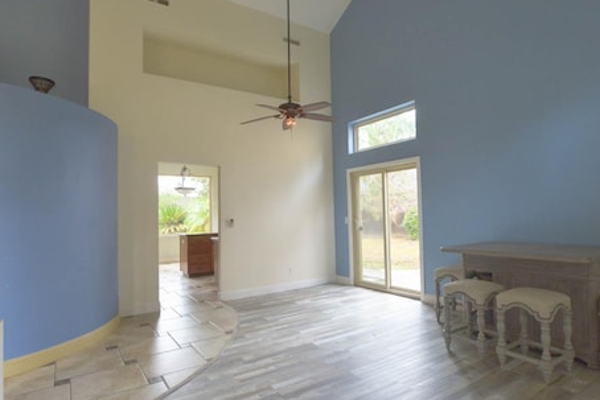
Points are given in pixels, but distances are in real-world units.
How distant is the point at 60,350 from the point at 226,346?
156 centimetres

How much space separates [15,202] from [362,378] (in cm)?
335

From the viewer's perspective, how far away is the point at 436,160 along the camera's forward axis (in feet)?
15.5

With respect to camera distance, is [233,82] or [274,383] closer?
[274,383]

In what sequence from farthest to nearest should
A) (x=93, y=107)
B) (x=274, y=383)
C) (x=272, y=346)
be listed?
(x=93, y=107) > (x=272, y=346) > (x=274, y=383)

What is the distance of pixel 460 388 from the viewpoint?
8.29ft

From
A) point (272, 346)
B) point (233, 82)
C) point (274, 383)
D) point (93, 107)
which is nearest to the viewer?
point (274, 383)

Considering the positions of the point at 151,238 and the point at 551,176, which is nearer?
the point at 551,176

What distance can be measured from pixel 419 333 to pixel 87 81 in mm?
5193

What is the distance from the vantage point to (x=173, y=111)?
203 inches

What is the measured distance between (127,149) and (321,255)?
370 cm

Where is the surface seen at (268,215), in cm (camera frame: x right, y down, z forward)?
(-53, 28, 593)

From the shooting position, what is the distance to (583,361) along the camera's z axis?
2842 millimetres

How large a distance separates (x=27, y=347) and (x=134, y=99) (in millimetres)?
3232

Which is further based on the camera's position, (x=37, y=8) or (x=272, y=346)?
(x=37, y=8)

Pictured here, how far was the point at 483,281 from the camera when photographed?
3.31m

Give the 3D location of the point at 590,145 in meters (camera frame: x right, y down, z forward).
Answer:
(2.90, -0.54, 3.29)

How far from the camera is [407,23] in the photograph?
5.18m

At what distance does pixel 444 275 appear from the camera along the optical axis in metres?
3.91

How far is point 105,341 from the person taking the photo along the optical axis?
12.4 feet

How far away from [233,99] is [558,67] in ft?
14.4

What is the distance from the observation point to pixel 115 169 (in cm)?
425

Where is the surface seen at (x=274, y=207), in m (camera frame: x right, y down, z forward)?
(-0.44, 0.14, 5.98)
